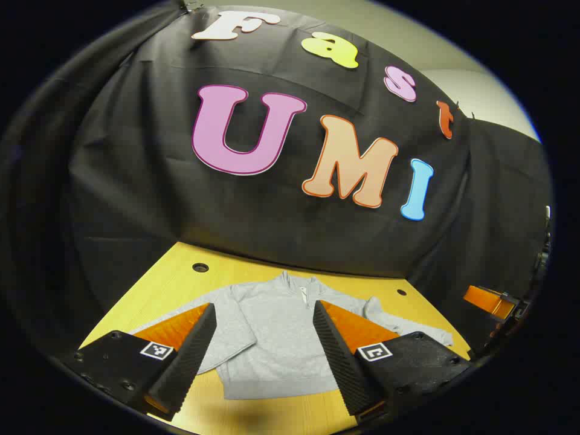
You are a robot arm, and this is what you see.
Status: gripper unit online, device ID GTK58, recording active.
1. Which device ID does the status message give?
GTK58
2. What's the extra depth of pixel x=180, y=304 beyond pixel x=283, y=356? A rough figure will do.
66 mm
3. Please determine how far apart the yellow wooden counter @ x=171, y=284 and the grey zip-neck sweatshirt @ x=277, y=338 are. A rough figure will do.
313 mm
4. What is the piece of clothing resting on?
A yellowish wooden table
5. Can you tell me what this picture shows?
A two-fingered gripper is poised over a grey long-sleeved top on a table, with colourful letters on a black cloth backdrop behind it.
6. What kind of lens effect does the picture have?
Fisheye distortion with dark, rounded edges
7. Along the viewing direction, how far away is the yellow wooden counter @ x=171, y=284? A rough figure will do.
413 mm
